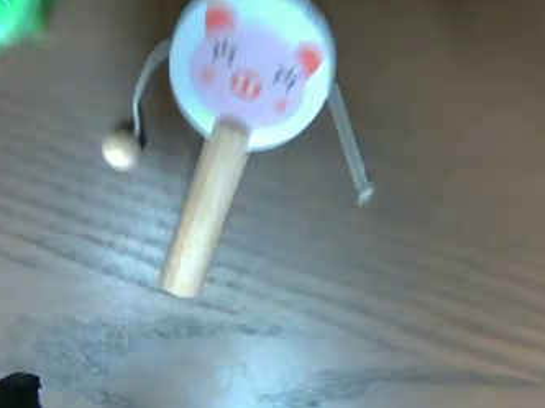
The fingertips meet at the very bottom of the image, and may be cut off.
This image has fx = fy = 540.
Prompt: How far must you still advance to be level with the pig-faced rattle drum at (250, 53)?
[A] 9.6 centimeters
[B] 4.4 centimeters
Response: A

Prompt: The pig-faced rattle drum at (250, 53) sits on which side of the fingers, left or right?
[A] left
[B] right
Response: A

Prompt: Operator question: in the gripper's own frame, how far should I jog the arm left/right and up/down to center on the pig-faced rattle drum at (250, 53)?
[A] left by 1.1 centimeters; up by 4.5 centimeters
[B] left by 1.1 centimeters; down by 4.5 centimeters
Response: A

